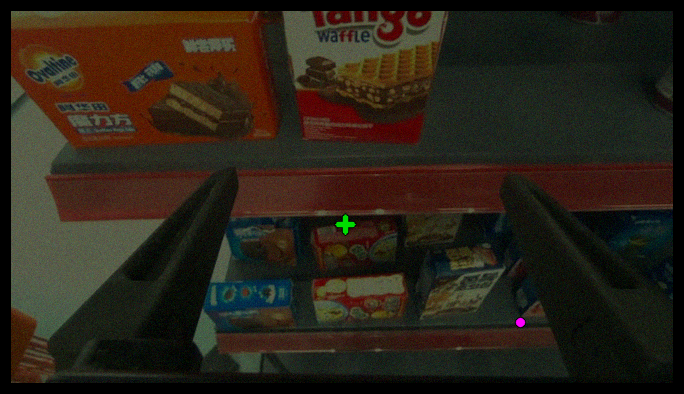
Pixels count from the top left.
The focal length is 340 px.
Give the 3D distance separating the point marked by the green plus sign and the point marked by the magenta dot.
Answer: Estimated: 34.8 centimeters.
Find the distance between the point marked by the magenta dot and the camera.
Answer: 58.0 centimeters.
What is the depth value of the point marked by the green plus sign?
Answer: It's about 60.7 centimeters away.
